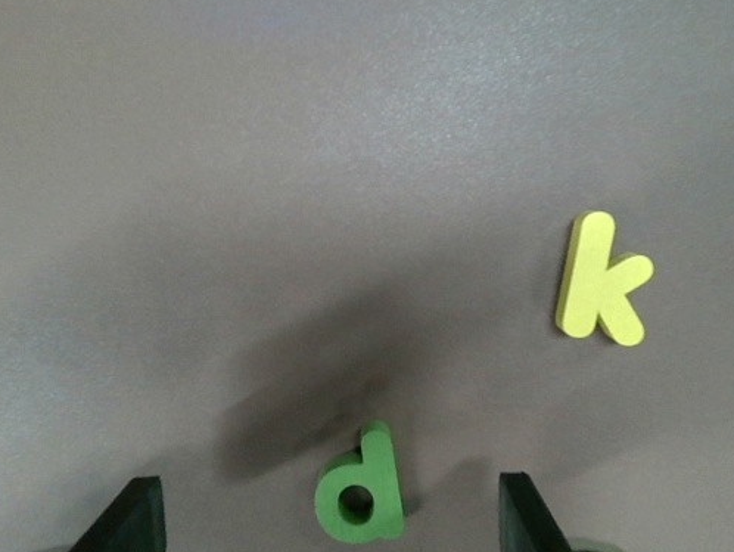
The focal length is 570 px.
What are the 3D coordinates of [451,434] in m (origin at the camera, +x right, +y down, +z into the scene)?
(0.024, 0.045, 0.162)

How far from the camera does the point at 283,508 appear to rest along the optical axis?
166 mm

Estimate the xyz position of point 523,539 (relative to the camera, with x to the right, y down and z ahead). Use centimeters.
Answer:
(3.4, 5.7, 12.2)

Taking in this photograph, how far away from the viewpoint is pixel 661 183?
0.151 meters

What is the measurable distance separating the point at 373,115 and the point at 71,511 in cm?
14.4

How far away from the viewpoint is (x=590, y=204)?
0.500ft

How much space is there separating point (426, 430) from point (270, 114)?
9.7 centimetres

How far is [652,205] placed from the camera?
0.498ft

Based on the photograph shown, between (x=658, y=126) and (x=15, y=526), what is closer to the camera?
(x=658, y=126)

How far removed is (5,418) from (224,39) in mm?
125

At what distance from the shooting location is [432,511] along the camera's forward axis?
0.543 feet

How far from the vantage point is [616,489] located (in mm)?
163

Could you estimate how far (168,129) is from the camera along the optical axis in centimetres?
15.2

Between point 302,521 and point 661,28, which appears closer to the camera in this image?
point 661,28

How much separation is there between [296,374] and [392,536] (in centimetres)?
5.3

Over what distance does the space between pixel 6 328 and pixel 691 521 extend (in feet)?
0.671

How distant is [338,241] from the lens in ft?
0.510

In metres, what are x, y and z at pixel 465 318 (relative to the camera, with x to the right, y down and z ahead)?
(0.027, 0.012, 0.157)

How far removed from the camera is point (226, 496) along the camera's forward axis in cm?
16.6
